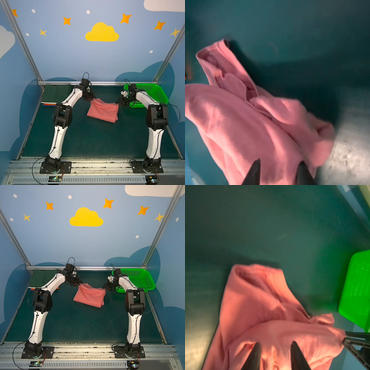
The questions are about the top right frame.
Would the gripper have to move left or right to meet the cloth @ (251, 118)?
left

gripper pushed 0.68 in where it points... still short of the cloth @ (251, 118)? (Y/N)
Y

